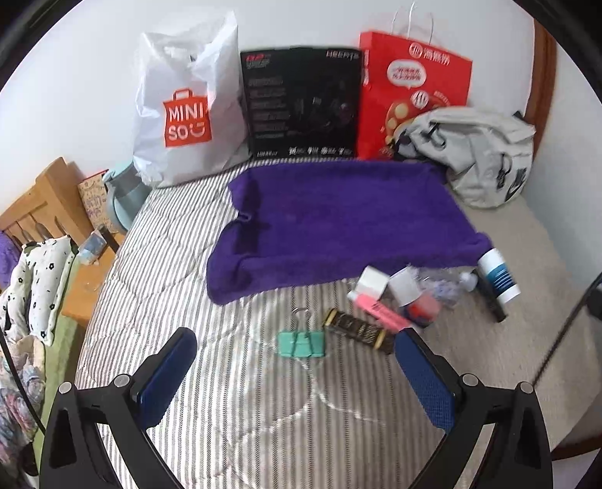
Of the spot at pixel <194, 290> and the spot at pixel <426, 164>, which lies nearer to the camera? spot at pixel <194, 290>
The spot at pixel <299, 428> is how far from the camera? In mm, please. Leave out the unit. 165
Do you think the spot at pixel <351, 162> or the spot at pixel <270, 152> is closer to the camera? spot at pixel <351, 162>
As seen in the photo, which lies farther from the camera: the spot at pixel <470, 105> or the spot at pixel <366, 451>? spot at pixel <470, 105>
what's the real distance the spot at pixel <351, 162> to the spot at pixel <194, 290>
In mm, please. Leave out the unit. 318
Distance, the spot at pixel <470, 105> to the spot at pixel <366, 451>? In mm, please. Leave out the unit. 672
